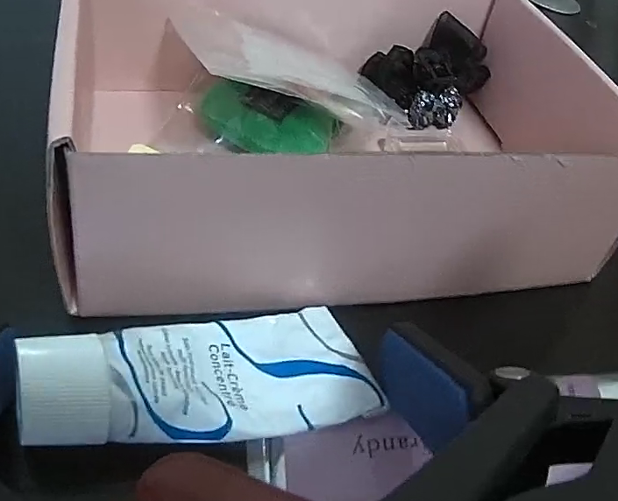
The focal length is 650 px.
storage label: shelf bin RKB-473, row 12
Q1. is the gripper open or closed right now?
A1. it looks open, with nothing clearly held in it.

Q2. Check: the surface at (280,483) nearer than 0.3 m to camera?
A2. yep

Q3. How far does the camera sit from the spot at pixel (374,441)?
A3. 0.152 m

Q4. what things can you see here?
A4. there's a pink box with a green item in clear plastic and a black bow inside, a white and blue cream tube, a purplish item with printed text, and parts of a gripper on a dark surface.

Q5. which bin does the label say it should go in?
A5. bin RKB-473

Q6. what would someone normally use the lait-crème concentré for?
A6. it's a cream for moisturizing the skin.

